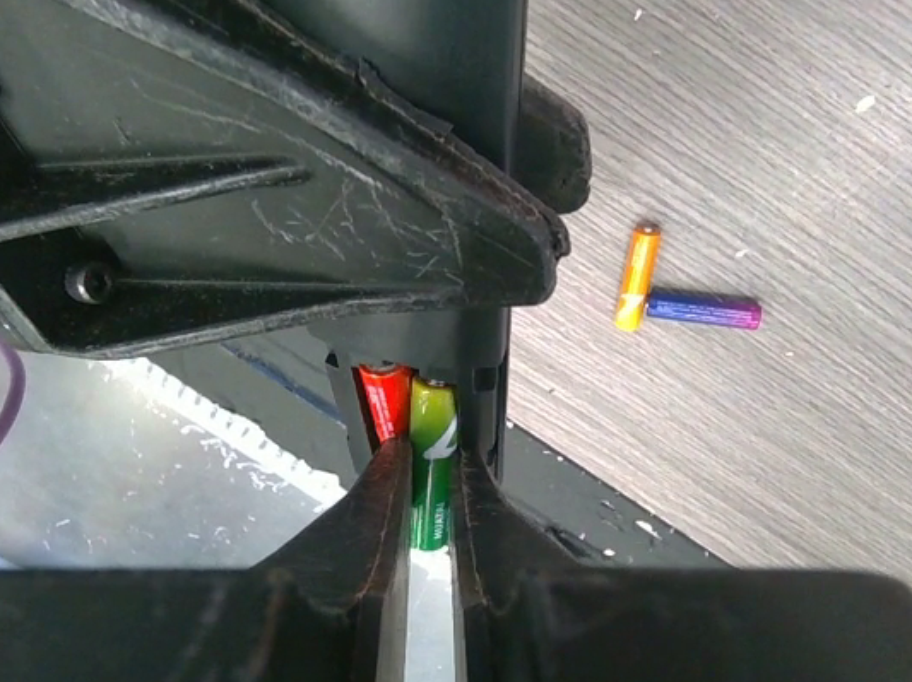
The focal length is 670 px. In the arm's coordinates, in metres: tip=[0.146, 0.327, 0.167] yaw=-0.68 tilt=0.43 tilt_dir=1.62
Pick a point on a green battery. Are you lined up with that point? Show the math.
Green battery: pixel (432, 428)
Going straight down, the gripper lands at: (431, 456)
Gap right in the image ≈ 0.003 m
Gap up in the image ≈ 0.013 m
Image right, in the arm's axes = (cos(yaw), sin(yaw)) = (cos(-0.68), sin(-0.68)) = (0.778, -0.629)
Image up, in the arm's axes = (-sin(yaw), cos(yaw)) = (0.629, 0.778)
Move = gap right × image right + gap up × image up = 0.003 × (0.778, -0.629) + 0.013 × (0.629, 0.778) = (0.011, 0.008) m
Target = tip + move = (0.146, 0.327) + (0.011, 0.008) = (0.157, 0.335) m
Distance to move = √(0.011² + 0.008²) = 0.014 m
Lined up (within 0.02 m)? 0.014 < 0.02, so yes
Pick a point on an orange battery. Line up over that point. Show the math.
Orange battery: pixel (644, 238)
Going straight down, the gripper lands at: (431, 456)
Gap right in the image ≈ 0.038 m
Gap up in the image ≈ 0.005 m
Image right, in the arm's axes = (cos(yaw), sin(yaw)) = (cos(-0.68), sin(-0.68)) = (0.778, -0.629)
Image up, in the arm's axes = (-sin(yaw), cos(yaw)) = (0.629, 0.778)
Move = gap right × image right + gap up × image up = 0.038 × (0.778, -0.629) + 0.005 × (0.629, 0.778) = (0.033, -0.020) m
Target = tip + move = (0.146, 0.327) + (0.033, -0.020) = (0.179, 0.307) m
Distance to move = √(0.033² + (-0.020)²) = 0.039 m
Lined up already (within 0.02 m)? 0.039 ≥ 0.02, so no
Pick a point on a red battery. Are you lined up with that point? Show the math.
Red battery: pixel (385, 383)
Going straight down, the gripper lands at: (431, 456)
Gap right in the image ≈ -0.005 m
Gap up in the image ≈ 0.024 m
Image right, in the arm's axes = (cos(yaw), sin(yaw)) = (cos(-0.68), sin(-0.68)) = (0.778, -0.629)
Image up, in the arm's axes = (-sin(yaw), cos(yaw)) = (0.629, 0.778)
Move = gap right × image right + gap up × image up = -0.005 × (0.778, -0.629) + 0.024 × (0.629, 0.778) = (0.011, 0.022) m
Target = tip + move = (0.146, 0.327) + (0.011, 0.022) = (0.157, 0.349) m
Distance to move = √(0.011² + 0.022²) = 0.025 m
Lined up (within 0.02 m)? 0.025 ≥ 0.02, so no
